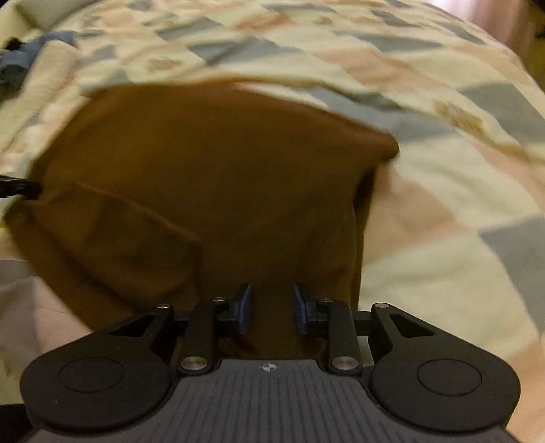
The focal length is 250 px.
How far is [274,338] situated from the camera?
5.48 inches

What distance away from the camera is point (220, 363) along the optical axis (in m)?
0.059

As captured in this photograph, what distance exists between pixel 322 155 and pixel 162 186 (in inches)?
4.94

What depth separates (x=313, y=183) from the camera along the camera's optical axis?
0.167 m

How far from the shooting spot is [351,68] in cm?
29.7

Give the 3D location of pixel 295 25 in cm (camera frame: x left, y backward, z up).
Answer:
(-5.0, -38.6, 41.8)

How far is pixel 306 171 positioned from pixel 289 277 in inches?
2.87

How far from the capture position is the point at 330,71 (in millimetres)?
293

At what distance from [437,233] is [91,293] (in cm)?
28.5

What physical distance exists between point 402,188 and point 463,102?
227 mm

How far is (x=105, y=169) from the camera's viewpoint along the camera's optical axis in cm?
20.3

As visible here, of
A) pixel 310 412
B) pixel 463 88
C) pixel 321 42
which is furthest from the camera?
pixel 321 42

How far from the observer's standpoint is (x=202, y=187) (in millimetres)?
179

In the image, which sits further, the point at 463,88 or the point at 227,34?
the point at 227,34

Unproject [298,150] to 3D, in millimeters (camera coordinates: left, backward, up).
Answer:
(-20, -177, 60)

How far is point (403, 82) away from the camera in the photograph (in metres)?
0.285

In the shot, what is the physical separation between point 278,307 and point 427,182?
189 mm

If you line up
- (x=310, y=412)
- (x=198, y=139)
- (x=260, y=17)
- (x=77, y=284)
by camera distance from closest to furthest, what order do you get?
(x=310, y=412) < (x=77, y=284) < (x=198, y=139) < (x=260, y=17)

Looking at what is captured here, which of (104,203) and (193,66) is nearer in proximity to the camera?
(104,203)

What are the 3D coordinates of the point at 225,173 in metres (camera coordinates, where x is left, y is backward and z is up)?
(0.033, -0.180, 0.043)

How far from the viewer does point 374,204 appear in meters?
0.205

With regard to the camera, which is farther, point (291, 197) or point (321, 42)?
point (321, 42)

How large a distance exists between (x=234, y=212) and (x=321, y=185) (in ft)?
0.202
